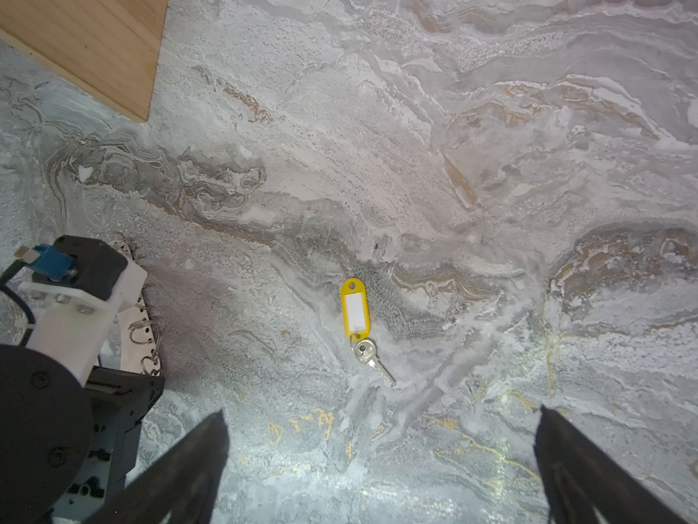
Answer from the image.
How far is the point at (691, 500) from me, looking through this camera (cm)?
18.5 cm
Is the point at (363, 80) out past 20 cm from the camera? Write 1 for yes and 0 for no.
1
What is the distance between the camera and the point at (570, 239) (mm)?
225 mm
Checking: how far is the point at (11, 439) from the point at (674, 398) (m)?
0.343 m
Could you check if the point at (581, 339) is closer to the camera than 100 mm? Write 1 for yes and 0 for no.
0
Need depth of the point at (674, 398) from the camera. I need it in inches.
7.6 in
